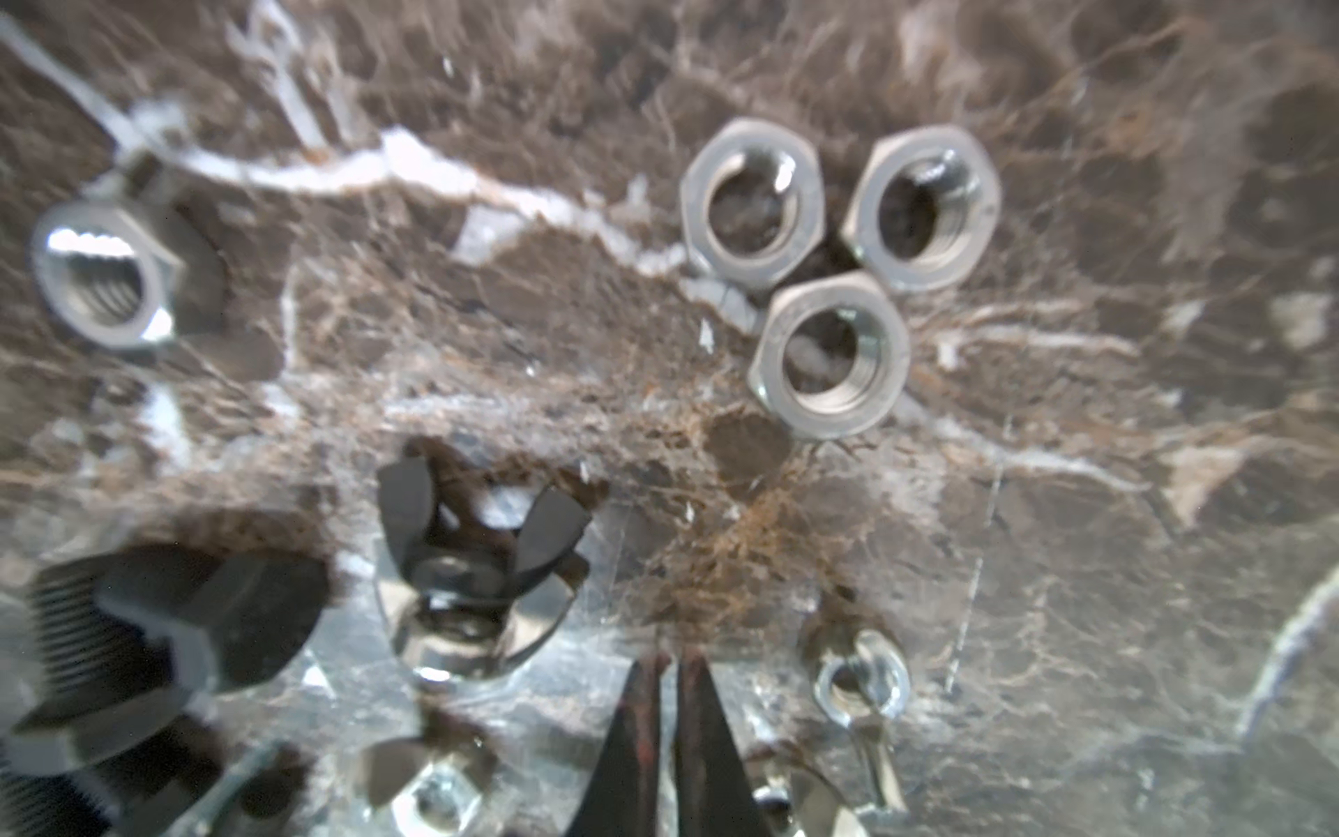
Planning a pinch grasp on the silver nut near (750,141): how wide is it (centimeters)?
2.2 centimeters.
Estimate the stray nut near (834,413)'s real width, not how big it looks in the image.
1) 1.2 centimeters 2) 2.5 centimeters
2
